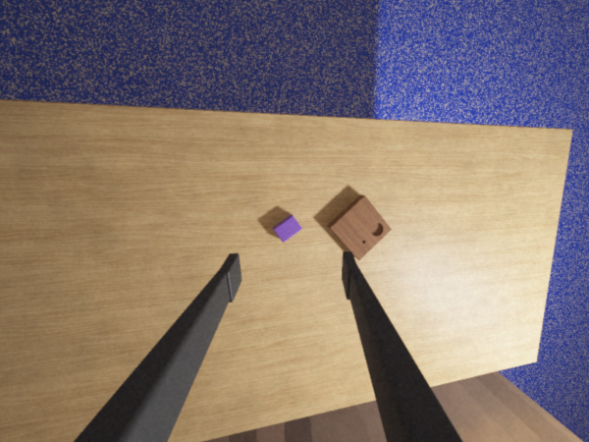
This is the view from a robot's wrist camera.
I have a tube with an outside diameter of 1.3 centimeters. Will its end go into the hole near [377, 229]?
Yes.
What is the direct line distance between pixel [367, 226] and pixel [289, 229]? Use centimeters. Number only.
14.0
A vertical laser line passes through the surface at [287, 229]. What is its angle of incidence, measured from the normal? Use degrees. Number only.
0
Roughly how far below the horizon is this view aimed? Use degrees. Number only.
76
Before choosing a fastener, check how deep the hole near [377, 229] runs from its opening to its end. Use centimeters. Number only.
0.7
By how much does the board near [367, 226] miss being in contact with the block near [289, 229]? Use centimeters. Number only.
4.7
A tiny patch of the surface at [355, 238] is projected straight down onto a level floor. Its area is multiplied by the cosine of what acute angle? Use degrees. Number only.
0
